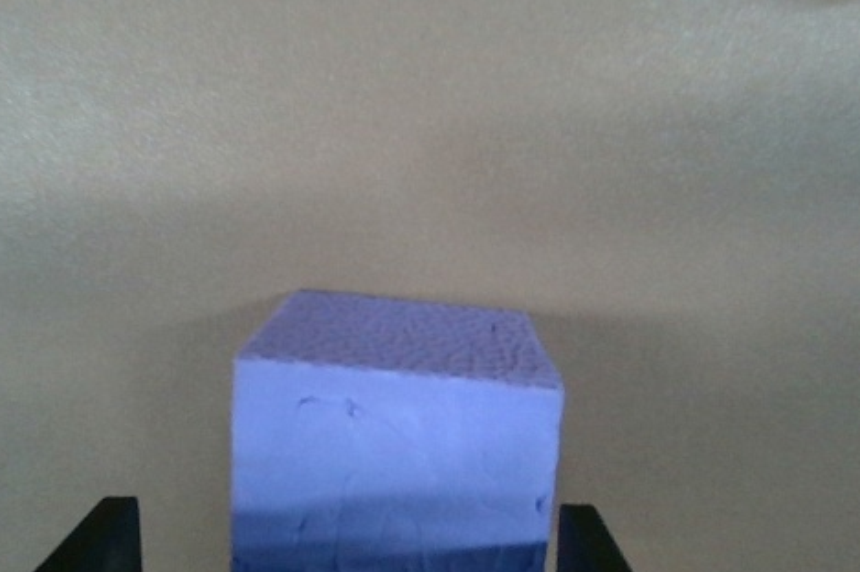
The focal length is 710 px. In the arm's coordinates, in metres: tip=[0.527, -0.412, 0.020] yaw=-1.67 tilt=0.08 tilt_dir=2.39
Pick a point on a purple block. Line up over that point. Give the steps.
Purple block: pixel (393, 510)
Where the gripper would land: (349, 538)
Offset right in the picture ≈ 0.013 m
Offset up in the picture ≈ 0.025 m
Picture right, in the arm's axes = (cos(yaw), sin(yaw)) = (cos(-1.67), sin(-1.67)) = (-0.099, -0.995)
Picture up, in the arm's axes = (-sin(yaw), cos(yaw)) = (0.995, -0.099)
Move = offset right · picture right + offset up · picture up = 0.013 · (-0.099, -0.995) + 0.025 · (0.995, -0.099) = (0.024, -0.015) m
New position = tip + move = (0.527, -0.412) + (0.024, -0.015) = (0.551, -0.427) m
Length of the move = √(0.024² + (-0.015)²) = 0.028 m
Lined up already (within 0.02 m)? 0.028 ≥ 0.02, so no
